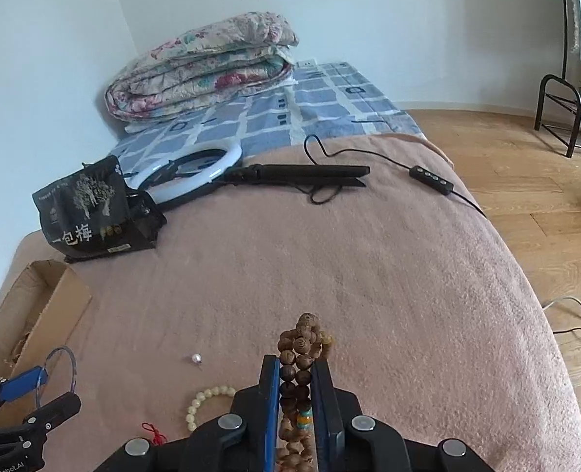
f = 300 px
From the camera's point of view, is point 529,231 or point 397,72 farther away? Point 397,72, it's more distant.
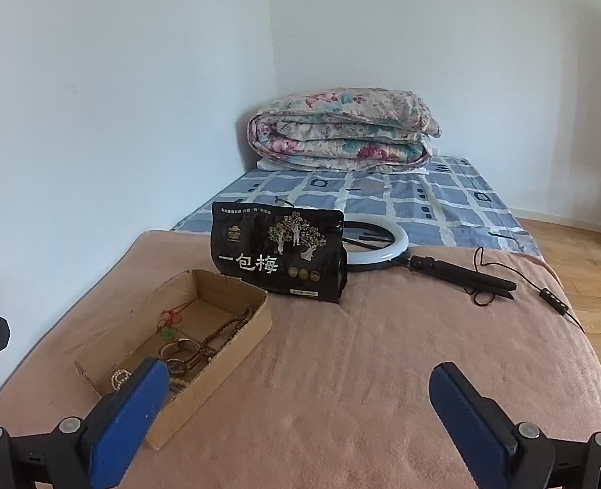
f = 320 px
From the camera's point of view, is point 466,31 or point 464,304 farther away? Point 466,31, it's more distant.
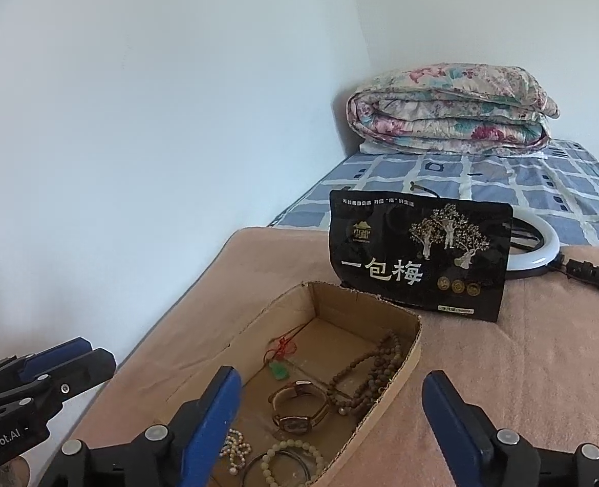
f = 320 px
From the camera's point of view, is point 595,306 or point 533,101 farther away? Point 533,101, it's more distant.
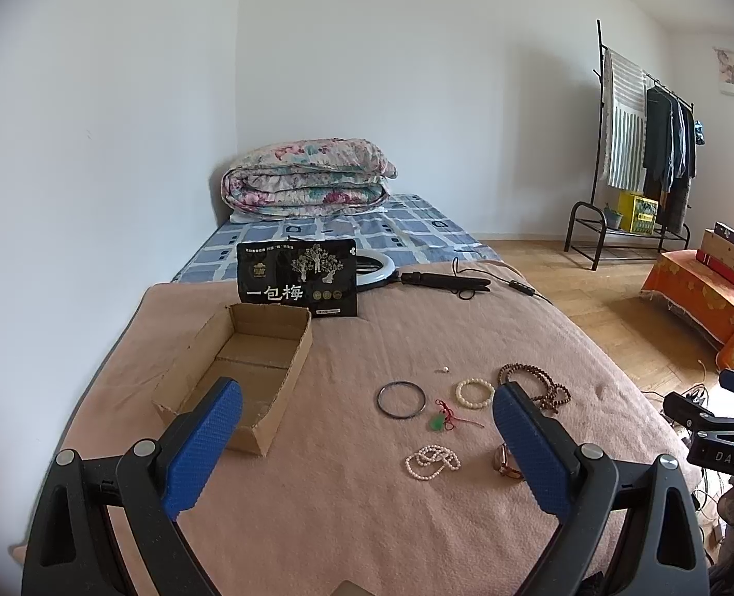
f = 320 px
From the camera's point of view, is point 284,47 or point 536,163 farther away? Point 536,163, it's more distant.
